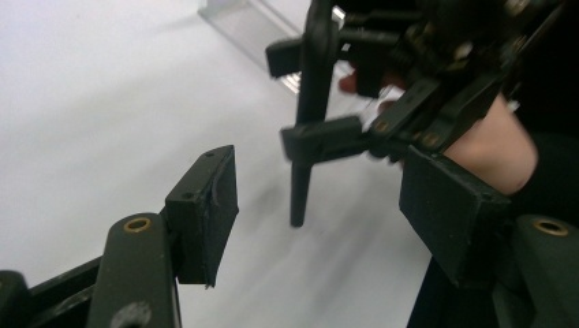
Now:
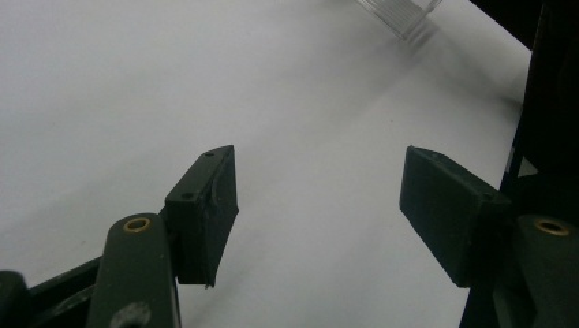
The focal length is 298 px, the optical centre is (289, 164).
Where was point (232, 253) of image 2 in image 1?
out of view
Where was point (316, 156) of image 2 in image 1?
[245, 284]
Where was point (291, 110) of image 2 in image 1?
hidden
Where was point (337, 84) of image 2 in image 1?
[274, 200]
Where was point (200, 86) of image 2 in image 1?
hidden
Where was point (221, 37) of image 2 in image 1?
[166, 170]
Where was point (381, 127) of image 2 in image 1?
[312, 241]
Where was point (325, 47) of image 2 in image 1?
[265, 161]
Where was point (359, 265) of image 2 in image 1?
out of view
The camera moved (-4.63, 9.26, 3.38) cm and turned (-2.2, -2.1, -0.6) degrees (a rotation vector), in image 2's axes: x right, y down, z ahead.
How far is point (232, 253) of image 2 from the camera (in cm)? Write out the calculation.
Same point in image 1: out of view, so can't triangulate
Depth by eye ≈ 15.7 cm
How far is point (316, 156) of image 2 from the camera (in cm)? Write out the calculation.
Same point in image 1: (245, 284)
Lens distortion: small
With the camera's turn undone = (245, 284) rotated by (2.2, 2.1, 0.6) degrees = (255, 270)
Shift in y = 270 - 156 = 114 px
Pixels from centre = 270 - 164 = 106 px
Depth = (focal length * move down - pixels from centre * move ahead) / shift = (298 * 9.26 - 106 * 3.38) / 114 = (2759.48 - 358.28) / 114 = 2401.2 / 114 = 21.1 cm
